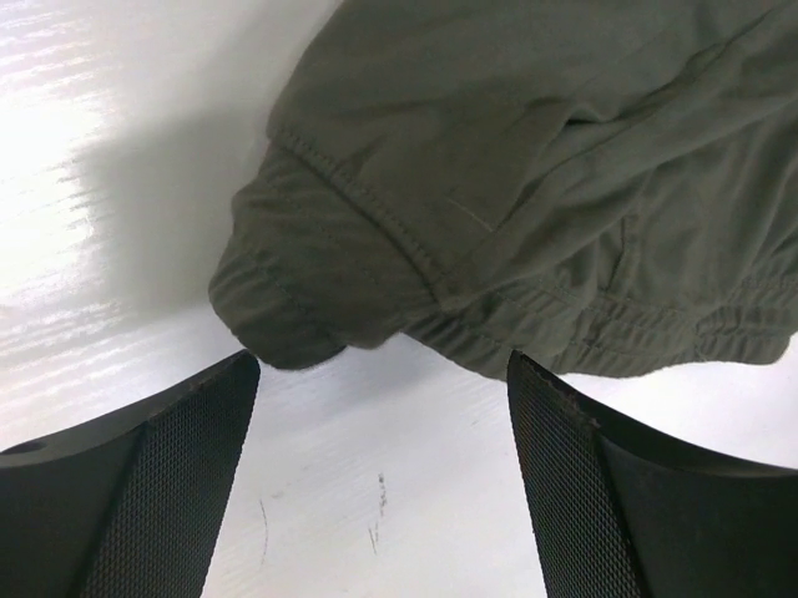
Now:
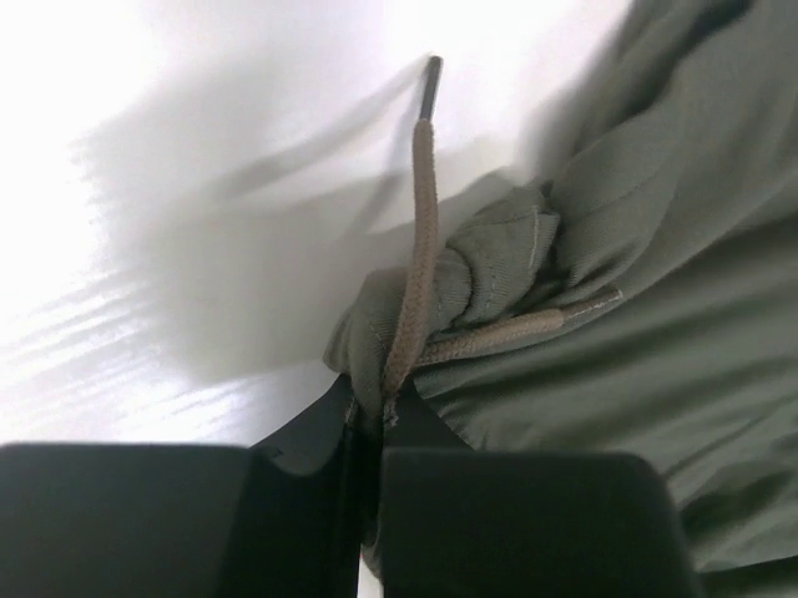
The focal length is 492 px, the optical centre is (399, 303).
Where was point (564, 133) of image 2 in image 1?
hidden
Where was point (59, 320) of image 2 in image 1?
out of view
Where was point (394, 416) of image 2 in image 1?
on the gripper
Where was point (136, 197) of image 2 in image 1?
out of view
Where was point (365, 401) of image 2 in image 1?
on the gripper
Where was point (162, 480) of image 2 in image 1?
on the gripper
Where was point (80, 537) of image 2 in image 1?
on the gripper
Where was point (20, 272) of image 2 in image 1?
out of view
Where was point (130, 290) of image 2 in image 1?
out of view
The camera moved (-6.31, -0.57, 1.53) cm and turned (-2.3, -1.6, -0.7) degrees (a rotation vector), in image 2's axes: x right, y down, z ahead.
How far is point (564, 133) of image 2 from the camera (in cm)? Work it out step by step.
Match in image 1: hidden, so can't triangulate
Depth ~ 15.6 cm
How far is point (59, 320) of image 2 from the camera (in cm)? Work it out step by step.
Match in image 1: out of view, so can't triangulate
Depth ~ 12.3 cm
